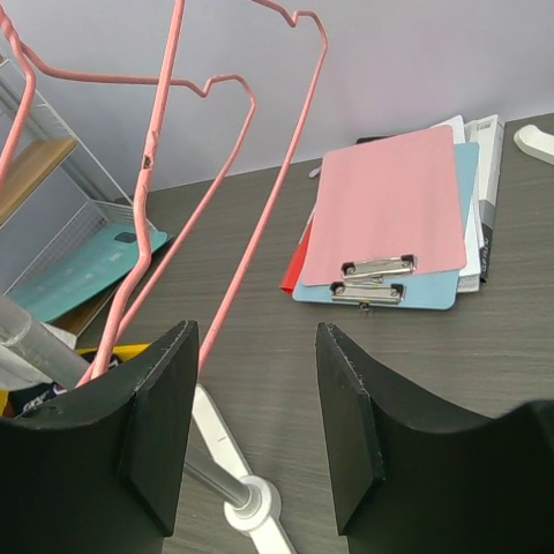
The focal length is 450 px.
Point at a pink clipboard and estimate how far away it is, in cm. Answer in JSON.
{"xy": [389, 193], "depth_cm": 69.1}
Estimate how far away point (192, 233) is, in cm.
90.1
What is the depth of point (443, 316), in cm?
54.7
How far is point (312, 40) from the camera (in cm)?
70.9
